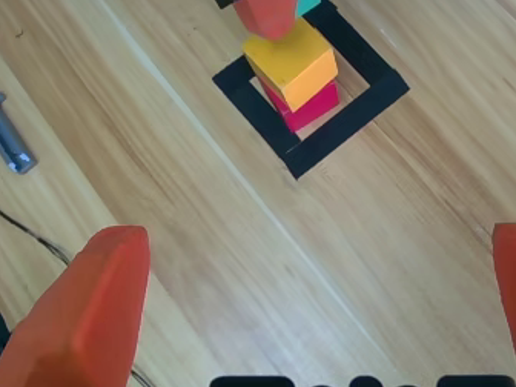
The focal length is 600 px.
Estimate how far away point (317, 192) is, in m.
0.419
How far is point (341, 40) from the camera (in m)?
0.437
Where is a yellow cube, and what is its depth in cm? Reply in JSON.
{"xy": [295, 65], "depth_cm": 35.2}
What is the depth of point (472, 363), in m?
0.382
